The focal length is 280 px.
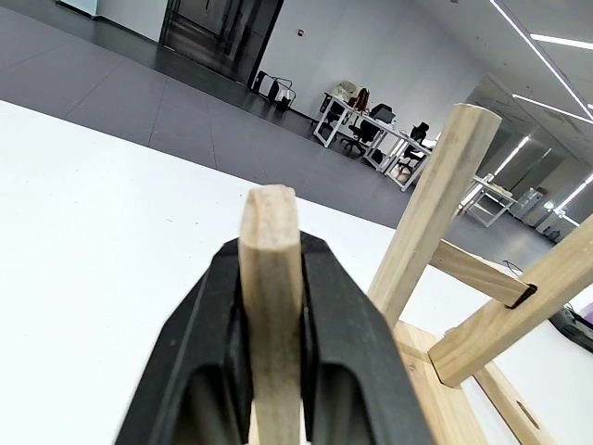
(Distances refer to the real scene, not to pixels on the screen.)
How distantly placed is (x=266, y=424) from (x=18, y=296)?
20.2 cm

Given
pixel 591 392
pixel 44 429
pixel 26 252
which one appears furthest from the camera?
pixel 591 392

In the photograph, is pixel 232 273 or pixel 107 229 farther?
pixel 107 229

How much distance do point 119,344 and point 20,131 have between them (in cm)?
29.4

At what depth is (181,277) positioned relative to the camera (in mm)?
258

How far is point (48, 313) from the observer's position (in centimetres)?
18.2

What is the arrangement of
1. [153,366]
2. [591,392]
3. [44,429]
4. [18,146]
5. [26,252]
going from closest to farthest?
[153,366] → [44,429] → [26,252] → [18,146] → [591,392]

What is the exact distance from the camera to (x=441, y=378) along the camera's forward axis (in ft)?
0.987

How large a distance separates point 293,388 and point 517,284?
0.892ft

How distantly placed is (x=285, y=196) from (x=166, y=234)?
0.837 feet

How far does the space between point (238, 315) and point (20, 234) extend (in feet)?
0.836

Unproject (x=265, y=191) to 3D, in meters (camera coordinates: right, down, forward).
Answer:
(-0.008, -0.012, 0.076)

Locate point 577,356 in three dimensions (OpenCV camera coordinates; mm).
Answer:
(599, 257, 586)

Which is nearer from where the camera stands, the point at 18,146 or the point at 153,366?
the point at 153,366

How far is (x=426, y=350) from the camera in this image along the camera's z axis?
33.2 centimetres

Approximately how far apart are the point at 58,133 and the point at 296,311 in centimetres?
42.3

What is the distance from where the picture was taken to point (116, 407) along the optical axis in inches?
6.30

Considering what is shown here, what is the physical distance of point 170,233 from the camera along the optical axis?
29.6cm

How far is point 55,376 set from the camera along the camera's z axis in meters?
0.158

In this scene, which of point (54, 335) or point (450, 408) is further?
point (450, 408)

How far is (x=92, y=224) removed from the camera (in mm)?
258

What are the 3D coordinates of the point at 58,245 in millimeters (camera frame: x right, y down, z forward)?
(-190, 8, 225)

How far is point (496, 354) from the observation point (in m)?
0.273
